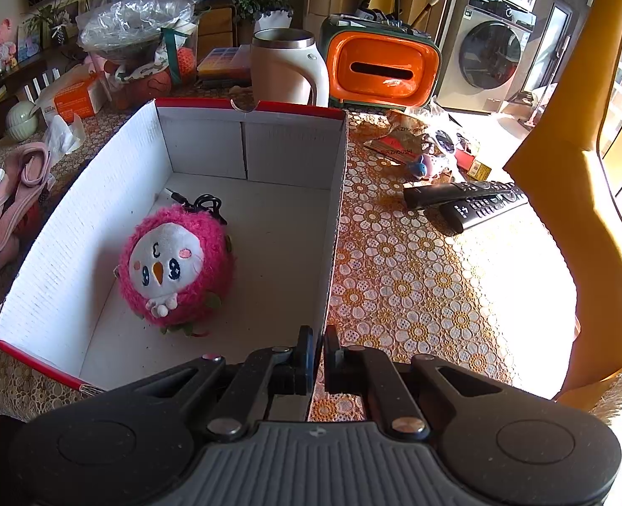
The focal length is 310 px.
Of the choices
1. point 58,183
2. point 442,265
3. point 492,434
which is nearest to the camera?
point 492,434

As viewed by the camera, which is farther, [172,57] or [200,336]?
[172,57]

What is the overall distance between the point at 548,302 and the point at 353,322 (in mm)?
246

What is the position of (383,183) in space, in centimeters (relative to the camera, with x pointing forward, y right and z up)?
(37.5, 8.9, 8.6)

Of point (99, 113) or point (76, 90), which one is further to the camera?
point (99, 113)

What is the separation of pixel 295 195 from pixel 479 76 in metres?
1.82

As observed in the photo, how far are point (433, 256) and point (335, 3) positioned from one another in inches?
62.28

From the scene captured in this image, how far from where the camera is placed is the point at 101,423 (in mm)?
50

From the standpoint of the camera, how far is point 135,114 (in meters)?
0.26

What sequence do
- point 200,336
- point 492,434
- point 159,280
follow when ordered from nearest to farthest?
point 492,434 < point 159,280 < point 200,336

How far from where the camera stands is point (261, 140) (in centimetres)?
30.8

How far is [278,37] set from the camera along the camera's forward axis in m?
0.38

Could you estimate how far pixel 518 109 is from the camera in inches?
70.61

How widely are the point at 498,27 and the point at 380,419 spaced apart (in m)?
2.01

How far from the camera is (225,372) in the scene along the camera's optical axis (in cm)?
8.3

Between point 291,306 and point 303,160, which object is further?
point 303,160

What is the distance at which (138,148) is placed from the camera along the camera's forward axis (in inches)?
10.88

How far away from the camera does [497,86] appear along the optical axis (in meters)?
1.55

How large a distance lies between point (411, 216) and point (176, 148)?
0.929 ft

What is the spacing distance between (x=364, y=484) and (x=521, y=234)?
0.41 metres

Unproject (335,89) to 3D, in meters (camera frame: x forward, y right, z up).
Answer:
(0.444, 0.037, 0.255)

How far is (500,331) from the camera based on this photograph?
26.8 centimetres

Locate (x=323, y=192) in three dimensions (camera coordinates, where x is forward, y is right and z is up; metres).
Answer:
(0.351, 0.014, 0.069)
